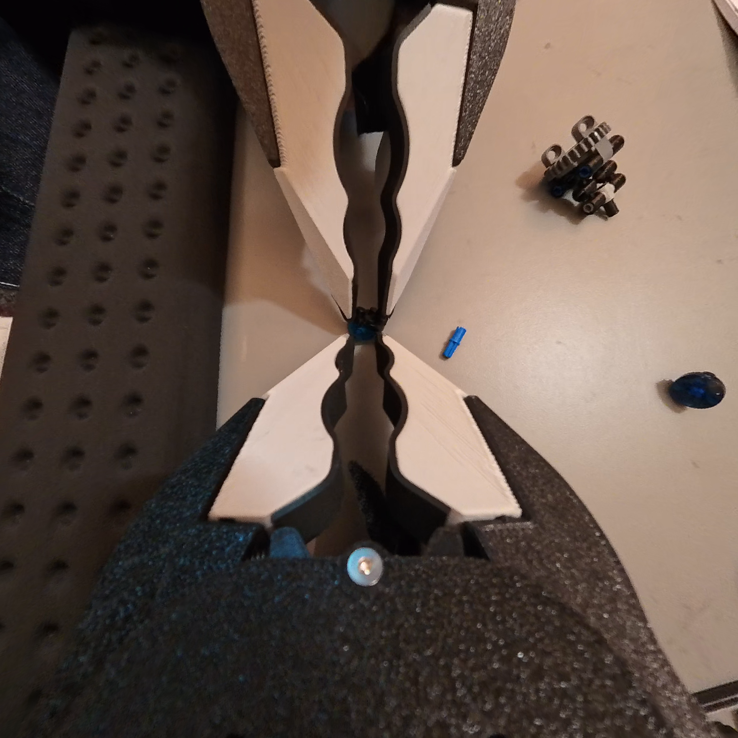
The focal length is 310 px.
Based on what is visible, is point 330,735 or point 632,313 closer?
point 330,735

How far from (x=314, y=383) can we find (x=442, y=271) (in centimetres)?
9.9

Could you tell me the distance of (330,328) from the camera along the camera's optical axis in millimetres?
158

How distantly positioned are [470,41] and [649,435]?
16.9 cm

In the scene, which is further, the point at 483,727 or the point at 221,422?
the point at 221,422

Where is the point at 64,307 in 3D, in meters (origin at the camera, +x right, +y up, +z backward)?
(-0.143, 0.029, -0.145)

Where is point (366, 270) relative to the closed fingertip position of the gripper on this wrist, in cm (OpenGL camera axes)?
(-0.1, 3.7, -1.2)

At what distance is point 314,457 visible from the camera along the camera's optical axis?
75 mm

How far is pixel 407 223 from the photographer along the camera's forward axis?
12.1 centimetres

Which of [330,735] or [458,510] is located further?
[458,510]

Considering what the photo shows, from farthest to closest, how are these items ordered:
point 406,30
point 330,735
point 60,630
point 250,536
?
1. point 60,630
2. point 406,30
3. point 250,536
4. point 330,735

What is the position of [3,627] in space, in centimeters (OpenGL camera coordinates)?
(-14.0, -9.9, -11.8)

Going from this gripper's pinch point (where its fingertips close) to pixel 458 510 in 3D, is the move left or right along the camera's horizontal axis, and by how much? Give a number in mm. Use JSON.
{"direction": "right", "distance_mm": 19}

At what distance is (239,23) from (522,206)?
143 mm

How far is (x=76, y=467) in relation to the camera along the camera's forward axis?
0.130 m

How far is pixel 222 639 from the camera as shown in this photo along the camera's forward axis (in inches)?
1.72

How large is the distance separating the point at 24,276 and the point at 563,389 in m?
0.264

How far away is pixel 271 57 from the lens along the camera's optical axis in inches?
3.55

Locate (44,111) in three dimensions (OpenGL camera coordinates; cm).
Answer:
(-21.4, 16.9, -20.4)

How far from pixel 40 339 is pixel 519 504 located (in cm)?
20.3

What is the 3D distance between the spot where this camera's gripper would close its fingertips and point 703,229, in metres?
0.180

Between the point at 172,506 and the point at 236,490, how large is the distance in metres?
0.013

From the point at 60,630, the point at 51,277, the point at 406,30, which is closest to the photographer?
the point at 406,30

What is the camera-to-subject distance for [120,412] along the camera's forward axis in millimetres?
133

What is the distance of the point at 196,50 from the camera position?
174 millimetres

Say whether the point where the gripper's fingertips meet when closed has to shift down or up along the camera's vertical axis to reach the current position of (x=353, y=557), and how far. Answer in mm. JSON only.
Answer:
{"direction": "down", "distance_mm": 48}

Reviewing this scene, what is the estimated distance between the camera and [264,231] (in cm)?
17.1
